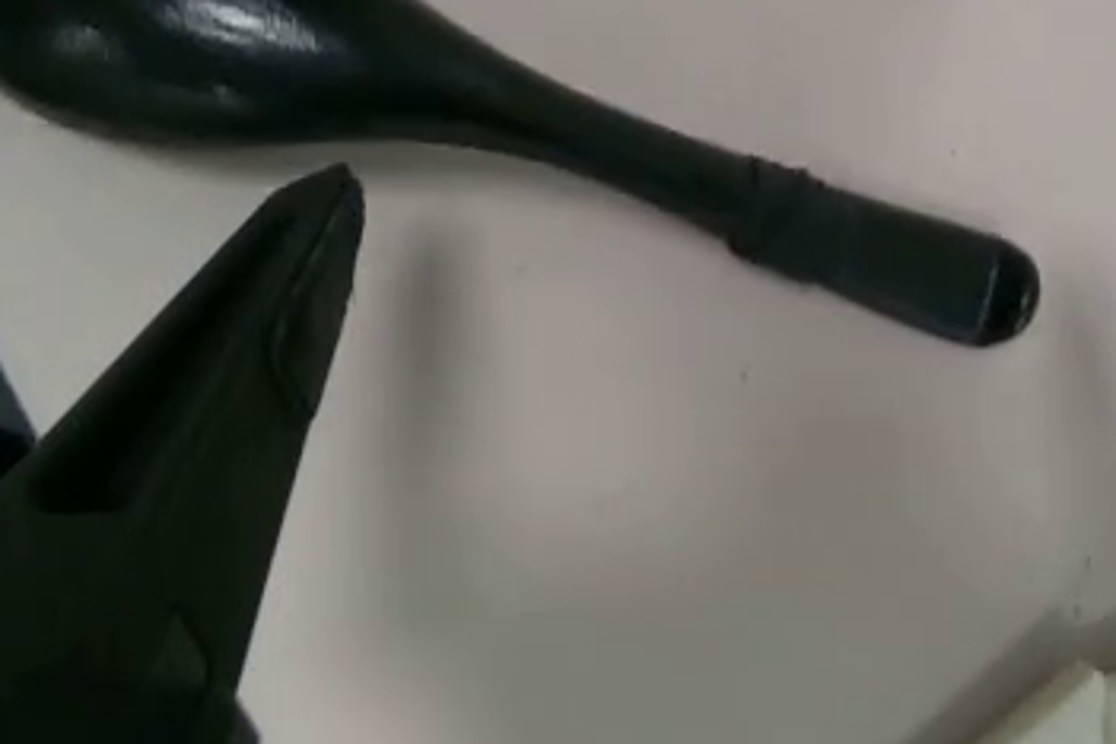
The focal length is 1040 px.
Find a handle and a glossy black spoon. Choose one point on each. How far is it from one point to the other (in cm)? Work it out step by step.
Handle: pixel (939, 275), depth ~ 14.7 cm
Glossy black spoon: pixel (170, 14), depth ~ 12.2 cm
Gap in the image plane ~ 10.2 cm
Depth gap = 14.7 - 12.2 = 2.5 cm
Straight-line distance = sqrt(gap in the image plane**2 + depth gap**2) = sqrt(10.2**2 + 2.5**2) = 10.5 cm
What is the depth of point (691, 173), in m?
0.14
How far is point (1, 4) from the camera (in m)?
0.12
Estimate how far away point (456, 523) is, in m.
0.14
